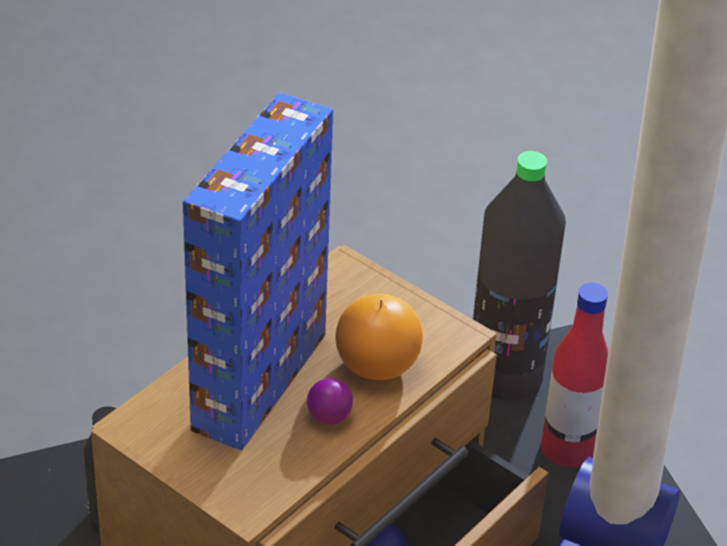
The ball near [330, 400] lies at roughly 1.67 metres from the camera.
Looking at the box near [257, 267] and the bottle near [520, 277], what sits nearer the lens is the box.
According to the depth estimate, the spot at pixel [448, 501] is 1.93 metres from the camera.
